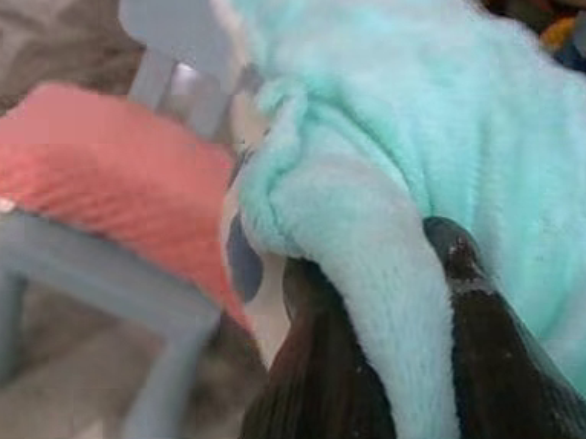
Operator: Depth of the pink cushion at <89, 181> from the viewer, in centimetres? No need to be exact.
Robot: 75 centimetres
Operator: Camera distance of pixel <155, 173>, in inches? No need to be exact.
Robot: 31 inches
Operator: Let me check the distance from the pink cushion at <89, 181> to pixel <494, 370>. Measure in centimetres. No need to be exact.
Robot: 73 centimetres
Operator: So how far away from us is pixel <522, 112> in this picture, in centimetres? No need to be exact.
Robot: 12 centimetres
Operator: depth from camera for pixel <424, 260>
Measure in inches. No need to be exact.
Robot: 3 inches
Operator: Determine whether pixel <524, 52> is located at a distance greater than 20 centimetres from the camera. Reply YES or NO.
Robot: NO
